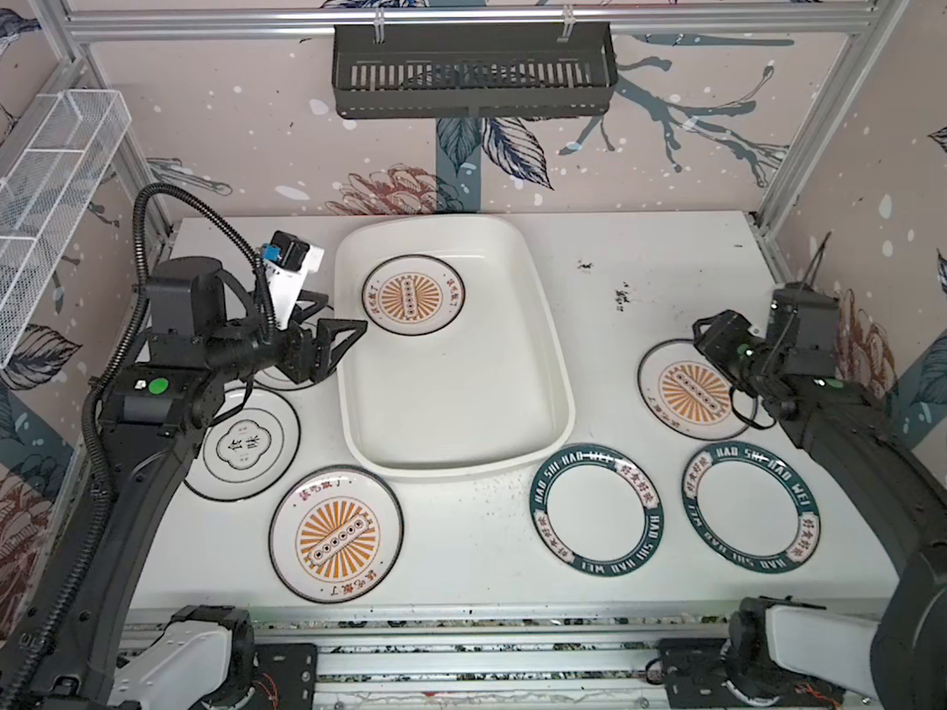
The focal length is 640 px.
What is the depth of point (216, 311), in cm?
58.2
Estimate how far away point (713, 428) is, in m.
0.947
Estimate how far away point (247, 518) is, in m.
0.871
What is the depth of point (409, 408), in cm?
96.5
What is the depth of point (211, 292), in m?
0.572
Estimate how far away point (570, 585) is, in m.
0.816
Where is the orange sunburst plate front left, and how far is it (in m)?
(336, 532), 0.857 m
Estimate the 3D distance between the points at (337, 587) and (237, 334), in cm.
39.5
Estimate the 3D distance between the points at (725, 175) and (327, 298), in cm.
84.4
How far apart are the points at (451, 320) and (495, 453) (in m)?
0.233
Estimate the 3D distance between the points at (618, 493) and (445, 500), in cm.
24.2
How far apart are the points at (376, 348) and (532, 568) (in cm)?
40.8
